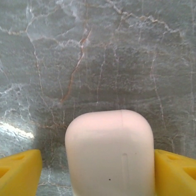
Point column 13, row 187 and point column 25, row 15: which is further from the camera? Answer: Point column 25, row 15 is the more distant one.
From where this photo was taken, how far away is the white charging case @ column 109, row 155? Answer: The camera is 73 millimetres from the white charging case @ column 109, row 155.
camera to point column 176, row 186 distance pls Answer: Around 66 millimetres.
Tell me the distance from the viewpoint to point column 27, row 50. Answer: It's roughly 88 millimetres from the lens.
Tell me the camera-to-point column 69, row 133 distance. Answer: Close to 77 millimetres.
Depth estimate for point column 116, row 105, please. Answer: Depth: 90 millimetres.
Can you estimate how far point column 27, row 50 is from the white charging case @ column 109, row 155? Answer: The distance is about 71 millimetres.
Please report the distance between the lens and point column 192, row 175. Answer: It's roughly 72 millimetres from the lens.
